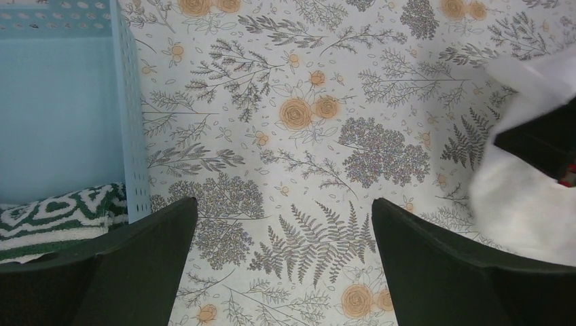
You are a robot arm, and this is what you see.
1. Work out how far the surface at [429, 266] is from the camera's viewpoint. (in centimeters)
Roughly 9.0 centimeters
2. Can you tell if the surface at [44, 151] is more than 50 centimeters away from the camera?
Nope
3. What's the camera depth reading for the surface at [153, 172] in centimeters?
Roughly 32.3 centimeters
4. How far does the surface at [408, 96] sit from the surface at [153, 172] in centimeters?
Roughly 33.4 centimeters
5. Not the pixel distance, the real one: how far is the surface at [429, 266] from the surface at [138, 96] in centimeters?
Roughly 32.6 centimeters
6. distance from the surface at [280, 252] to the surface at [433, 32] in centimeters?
Roughly 36.7 centimeters
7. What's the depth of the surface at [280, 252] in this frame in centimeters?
Roughly 34.0 centimeters
